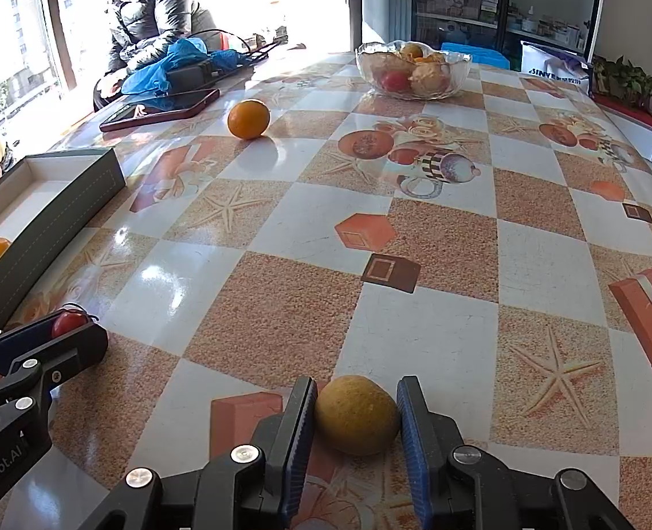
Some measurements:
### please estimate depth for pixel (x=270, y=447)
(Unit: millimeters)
82 mm.

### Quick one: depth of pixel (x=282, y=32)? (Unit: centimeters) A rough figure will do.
108 cm.

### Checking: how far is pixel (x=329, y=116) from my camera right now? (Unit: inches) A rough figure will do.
12 in.

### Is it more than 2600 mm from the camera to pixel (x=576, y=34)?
No.

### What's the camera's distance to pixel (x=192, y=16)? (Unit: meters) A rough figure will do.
1.12 m.

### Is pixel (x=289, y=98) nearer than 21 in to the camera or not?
Yes.

